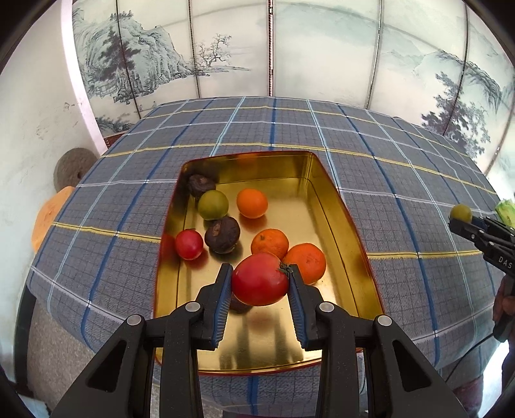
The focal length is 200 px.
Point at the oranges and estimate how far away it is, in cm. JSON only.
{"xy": [304, 262], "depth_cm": 16.7}
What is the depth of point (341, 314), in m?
0.07
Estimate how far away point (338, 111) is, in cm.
50.0
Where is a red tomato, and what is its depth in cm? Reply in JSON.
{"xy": [260, 279], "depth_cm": 10.6}
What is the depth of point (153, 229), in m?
0.23
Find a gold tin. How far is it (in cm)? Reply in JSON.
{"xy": [336, 215], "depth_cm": 20.6}
